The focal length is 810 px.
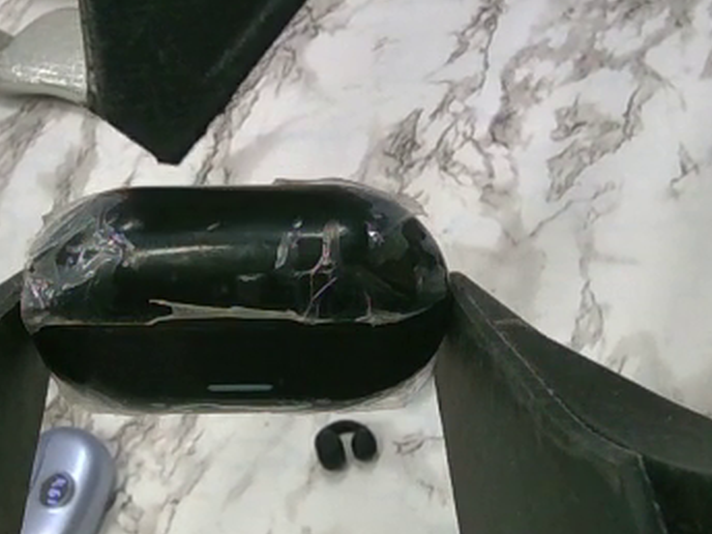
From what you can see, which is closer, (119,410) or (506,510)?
(506,510)

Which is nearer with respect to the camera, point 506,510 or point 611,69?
point 506,510

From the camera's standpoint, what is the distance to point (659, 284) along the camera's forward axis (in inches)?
15.29

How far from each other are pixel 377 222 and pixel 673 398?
277 millimetres

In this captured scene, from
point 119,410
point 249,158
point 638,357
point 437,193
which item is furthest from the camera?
point 249,158

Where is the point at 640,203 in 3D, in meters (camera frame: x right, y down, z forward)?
(0.140, -0.032, 0.415)

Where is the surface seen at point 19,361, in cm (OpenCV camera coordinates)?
(-5.3, 1.5, 12.4)

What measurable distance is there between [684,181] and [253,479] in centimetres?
25.5

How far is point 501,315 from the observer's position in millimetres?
122

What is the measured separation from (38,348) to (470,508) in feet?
0.236

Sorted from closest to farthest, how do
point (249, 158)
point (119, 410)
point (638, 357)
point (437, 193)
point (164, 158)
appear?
1. point (164, 158)
2. point (119, 410)
3. point (638, 357)
4. point (437, 193)
5. point (249, 158)

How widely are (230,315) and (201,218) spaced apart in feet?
0.049

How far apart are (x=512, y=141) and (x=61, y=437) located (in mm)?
278

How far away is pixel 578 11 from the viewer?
0.499m

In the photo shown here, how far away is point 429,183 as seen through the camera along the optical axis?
1.462 ft

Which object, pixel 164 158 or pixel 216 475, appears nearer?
pixel 164 158

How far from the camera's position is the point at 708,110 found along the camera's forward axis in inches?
17.24

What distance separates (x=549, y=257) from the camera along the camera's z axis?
0.406m

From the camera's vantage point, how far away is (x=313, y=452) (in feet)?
1.222

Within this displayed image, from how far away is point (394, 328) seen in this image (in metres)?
0.123

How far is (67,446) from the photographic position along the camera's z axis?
1.203ft

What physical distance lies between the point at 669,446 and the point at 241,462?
31.9cm

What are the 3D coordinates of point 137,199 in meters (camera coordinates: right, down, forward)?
(-0.033, -0.010, 0.119)
